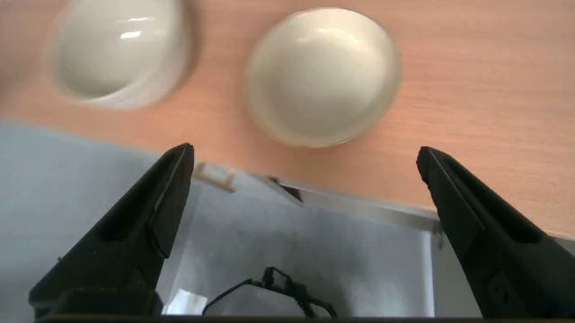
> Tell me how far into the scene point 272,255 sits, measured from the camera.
1038 millimetres
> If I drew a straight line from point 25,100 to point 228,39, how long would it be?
269 millimetres
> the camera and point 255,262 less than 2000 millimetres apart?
Yes
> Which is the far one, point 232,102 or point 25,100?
Point 25,100
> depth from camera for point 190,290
1080 millimetres
